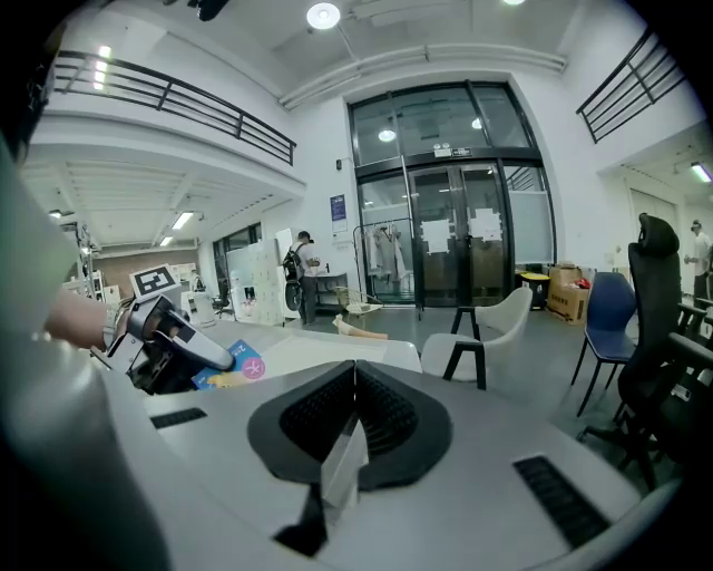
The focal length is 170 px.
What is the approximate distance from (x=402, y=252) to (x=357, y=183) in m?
1.571

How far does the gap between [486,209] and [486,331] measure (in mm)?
1942

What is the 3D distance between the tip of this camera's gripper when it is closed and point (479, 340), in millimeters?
1160

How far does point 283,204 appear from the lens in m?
3.299

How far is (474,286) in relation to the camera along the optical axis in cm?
250.4

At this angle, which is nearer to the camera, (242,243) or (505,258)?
(505,258)

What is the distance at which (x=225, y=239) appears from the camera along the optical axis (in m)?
4.655

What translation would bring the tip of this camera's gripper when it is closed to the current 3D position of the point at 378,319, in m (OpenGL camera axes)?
(0.317, -0.558, -2.448)

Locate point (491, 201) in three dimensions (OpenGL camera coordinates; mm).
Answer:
(2188, 1289, -2181)

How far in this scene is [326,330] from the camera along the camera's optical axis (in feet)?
7.563

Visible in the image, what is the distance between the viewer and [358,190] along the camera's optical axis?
9.768ft

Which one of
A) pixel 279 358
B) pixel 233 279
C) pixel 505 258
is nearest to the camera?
pixel 279 358

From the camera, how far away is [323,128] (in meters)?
2.705

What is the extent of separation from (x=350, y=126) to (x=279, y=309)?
4.089 metres

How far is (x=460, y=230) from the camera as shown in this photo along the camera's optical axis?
245.6 cm

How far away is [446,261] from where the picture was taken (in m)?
2.622

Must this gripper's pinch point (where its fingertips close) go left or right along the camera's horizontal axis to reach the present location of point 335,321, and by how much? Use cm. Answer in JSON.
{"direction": "left", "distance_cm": 10.4}

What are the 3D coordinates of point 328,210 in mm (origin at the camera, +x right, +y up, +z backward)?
(-553, 1285, -2944)

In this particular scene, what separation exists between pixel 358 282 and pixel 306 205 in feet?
5.974

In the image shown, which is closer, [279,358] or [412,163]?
[279,358]

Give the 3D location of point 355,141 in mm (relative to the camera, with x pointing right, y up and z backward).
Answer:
(-45, 2813, -2845)

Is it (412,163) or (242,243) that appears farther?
(242,243)

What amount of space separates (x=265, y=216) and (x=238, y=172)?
1.845 m

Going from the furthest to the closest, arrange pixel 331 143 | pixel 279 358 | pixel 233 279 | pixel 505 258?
pixel 233 279, pixel 331 143, pixel 505 258, pixel 279 358

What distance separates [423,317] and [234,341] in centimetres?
243.0

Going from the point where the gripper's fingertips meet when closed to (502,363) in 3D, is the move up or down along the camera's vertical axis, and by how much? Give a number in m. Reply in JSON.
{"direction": "down", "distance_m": 0.288}

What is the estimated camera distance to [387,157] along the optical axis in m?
2.738
